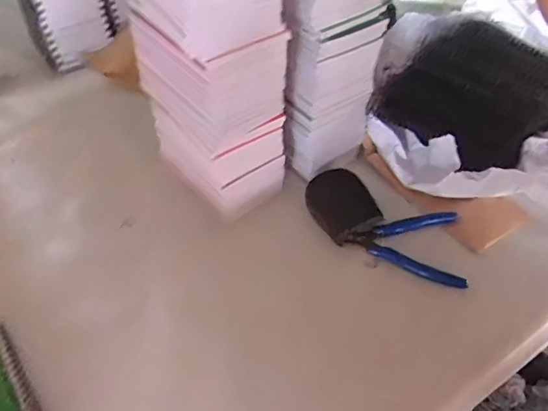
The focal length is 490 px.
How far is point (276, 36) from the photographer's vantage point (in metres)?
0.394

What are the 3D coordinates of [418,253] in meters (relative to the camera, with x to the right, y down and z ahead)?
(0.142, 0.047, 0.479)

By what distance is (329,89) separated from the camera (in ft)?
1.537

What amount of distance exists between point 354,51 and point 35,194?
0.385 m

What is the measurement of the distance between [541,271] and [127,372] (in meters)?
0.401

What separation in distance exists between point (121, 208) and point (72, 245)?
0.222 ft

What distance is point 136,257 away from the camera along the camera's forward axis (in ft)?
1.666

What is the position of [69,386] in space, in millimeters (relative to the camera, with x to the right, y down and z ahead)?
(-174, 154, 414)

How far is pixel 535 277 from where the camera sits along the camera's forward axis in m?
0.470

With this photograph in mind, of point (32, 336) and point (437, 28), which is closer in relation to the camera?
point (32, 336)

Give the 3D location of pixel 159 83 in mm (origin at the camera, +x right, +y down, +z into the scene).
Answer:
(-109, -116, 462)

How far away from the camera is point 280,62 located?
1.375ft

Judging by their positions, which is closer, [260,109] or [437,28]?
[260,109]

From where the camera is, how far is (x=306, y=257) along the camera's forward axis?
0.488m

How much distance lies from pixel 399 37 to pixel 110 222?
417mm

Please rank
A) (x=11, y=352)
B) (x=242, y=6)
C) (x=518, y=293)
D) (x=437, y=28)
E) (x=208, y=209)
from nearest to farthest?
1. (x=242, y=6)
2. (x=11, y=352)
3. (x=518, y=293)
4. (x=208, y=209)
5. (x=437, y=28)

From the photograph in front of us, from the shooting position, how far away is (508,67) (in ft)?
1.688

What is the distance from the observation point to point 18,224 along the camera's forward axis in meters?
0.532

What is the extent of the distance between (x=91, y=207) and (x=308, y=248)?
257 mm

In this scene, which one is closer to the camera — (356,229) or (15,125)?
(356,229)

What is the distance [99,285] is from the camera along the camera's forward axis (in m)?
0.490

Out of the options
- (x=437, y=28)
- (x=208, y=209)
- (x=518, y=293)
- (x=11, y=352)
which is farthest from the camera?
(x=437, y=28)

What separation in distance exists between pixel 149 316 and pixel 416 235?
275 millimetres
